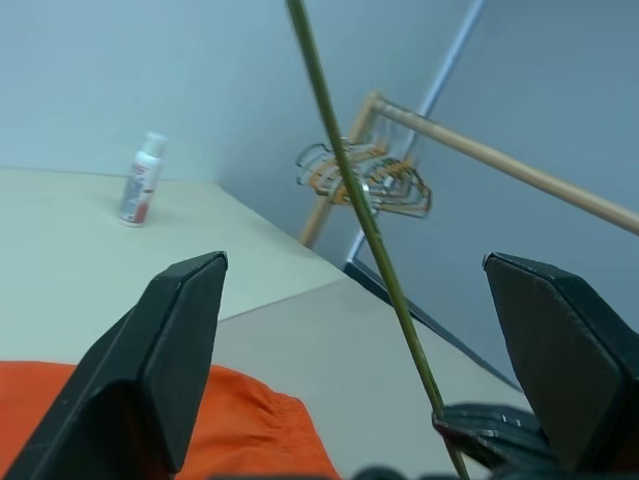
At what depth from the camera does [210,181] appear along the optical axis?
2.802ft

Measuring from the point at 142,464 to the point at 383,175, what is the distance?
0.678 m

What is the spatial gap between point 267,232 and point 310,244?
3.75 inches

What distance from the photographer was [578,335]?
0.225 feet

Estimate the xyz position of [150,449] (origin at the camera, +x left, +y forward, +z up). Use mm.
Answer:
(29, 69, -36)

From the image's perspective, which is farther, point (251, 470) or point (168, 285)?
point (251, 470)

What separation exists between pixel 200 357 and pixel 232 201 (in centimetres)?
78.3

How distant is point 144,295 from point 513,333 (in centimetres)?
8.0

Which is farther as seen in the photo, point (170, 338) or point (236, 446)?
point (236, 446)

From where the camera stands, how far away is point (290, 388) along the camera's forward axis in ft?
1.308

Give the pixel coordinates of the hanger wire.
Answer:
(364, 218)

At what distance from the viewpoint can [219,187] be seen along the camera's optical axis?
34.69 inches

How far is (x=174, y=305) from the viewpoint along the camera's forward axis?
73 millimetres

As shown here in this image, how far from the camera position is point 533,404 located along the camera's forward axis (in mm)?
85

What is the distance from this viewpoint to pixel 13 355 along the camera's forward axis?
0.964 ft

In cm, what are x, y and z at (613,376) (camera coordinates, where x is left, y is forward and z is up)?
(-4.5, 6.1, -2.1)

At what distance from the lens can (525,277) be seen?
0.086m

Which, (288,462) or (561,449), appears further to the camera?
(288,462)
